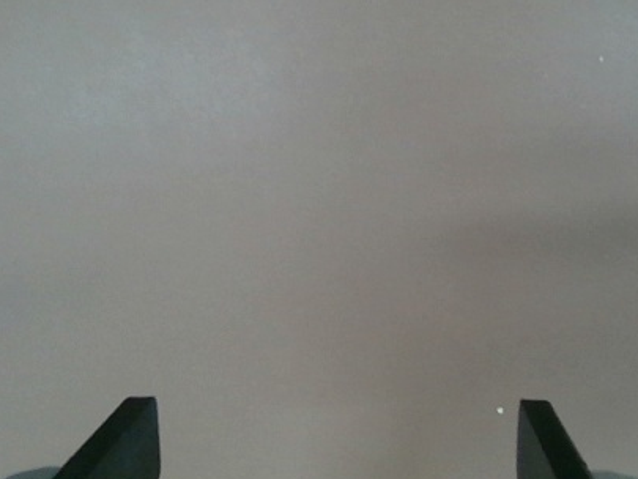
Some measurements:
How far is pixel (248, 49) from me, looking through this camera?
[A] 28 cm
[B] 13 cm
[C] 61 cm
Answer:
[C]
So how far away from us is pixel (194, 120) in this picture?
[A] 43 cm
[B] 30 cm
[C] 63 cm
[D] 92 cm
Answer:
[C]
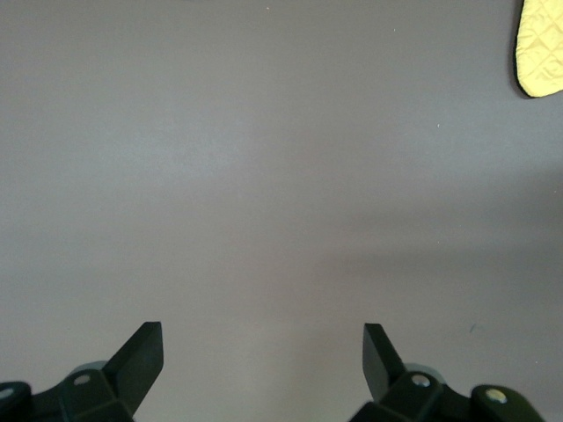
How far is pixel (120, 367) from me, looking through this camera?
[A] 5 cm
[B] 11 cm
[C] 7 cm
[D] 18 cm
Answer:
[B]
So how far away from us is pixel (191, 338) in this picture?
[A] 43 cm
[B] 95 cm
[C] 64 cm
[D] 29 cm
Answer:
[C]
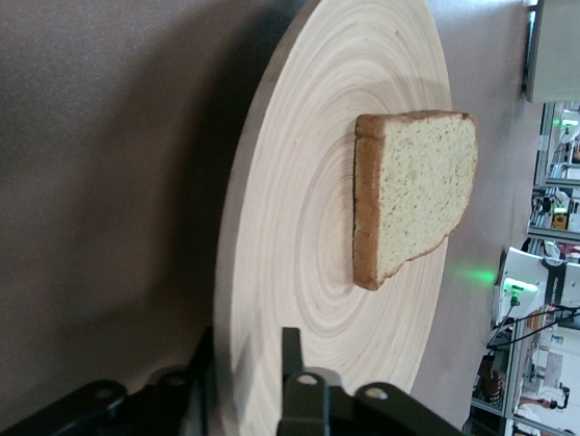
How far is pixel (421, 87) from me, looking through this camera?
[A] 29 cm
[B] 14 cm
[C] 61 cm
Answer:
[A]
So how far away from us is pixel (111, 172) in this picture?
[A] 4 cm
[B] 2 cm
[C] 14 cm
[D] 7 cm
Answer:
[C]
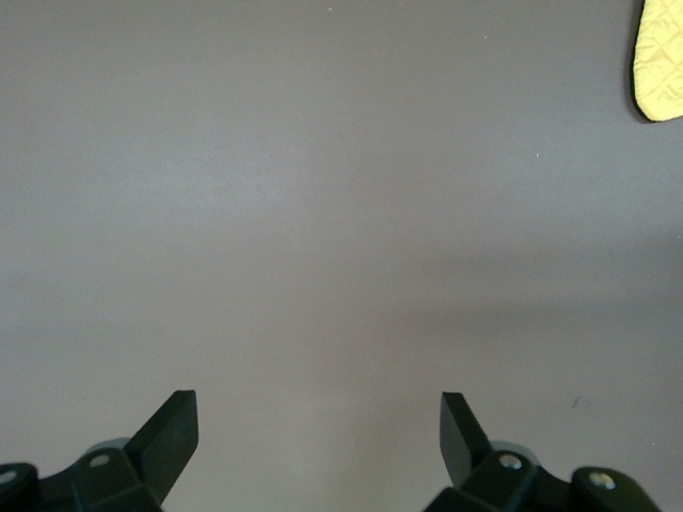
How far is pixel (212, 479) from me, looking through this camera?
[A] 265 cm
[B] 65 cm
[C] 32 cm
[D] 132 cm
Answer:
[B]
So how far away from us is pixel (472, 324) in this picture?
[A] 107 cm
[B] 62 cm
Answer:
[B]
